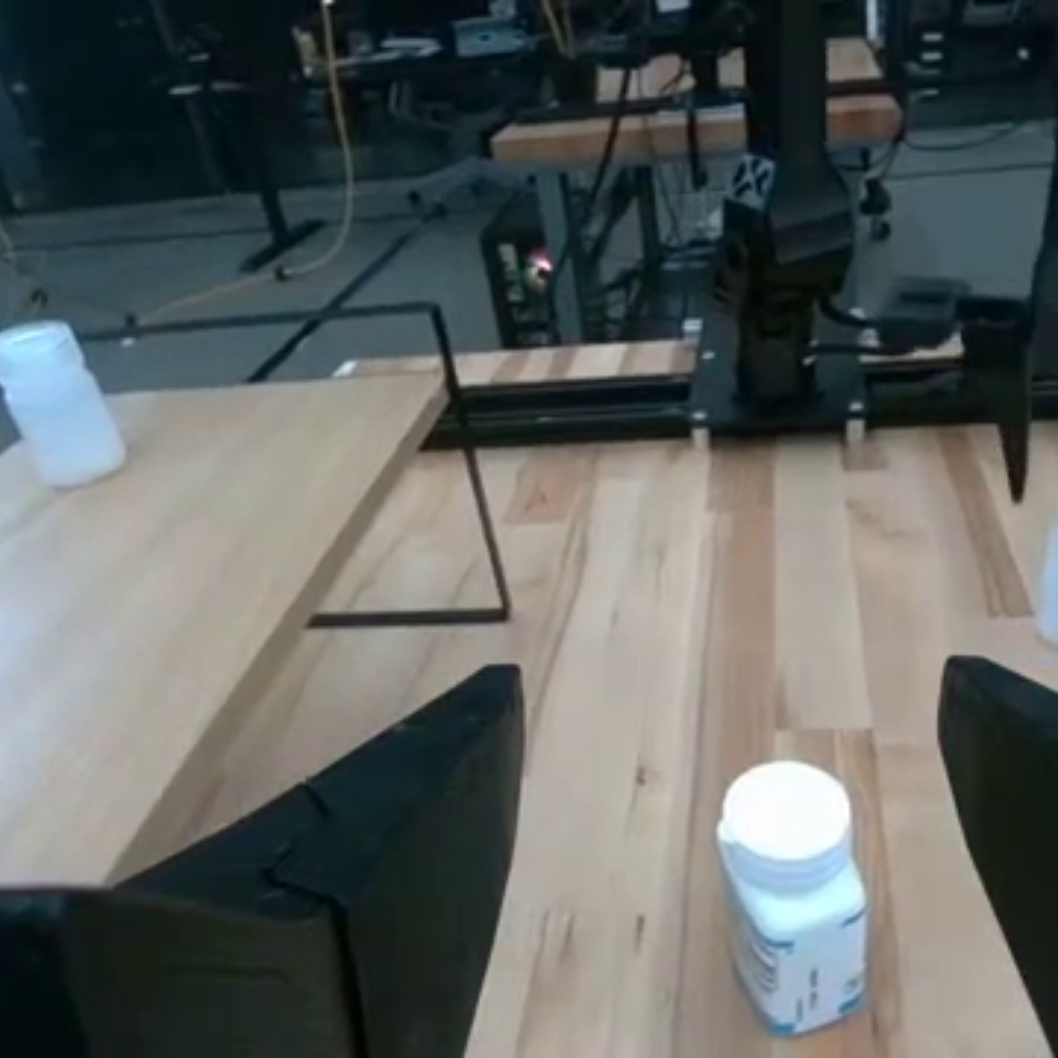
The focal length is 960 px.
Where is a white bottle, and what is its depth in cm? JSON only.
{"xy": [786, 833], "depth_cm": 28.6}
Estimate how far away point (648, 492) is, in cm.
63.2
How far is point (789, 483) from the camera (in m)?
0.624
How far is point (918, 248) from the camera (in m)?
3.478
